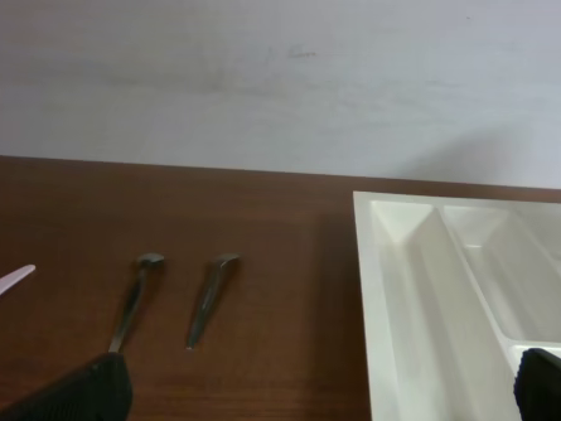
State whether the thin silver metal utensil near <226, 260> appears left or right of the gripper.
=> left
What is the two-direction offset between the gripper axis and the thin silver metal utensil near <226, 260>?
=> left: 0.103 metres / down: 0.141 metres
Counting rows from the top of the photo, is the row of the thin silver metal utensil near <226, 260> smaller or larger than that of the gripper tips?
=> smaller
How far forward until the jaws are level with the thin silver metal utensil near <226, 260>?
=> 0.289 metres
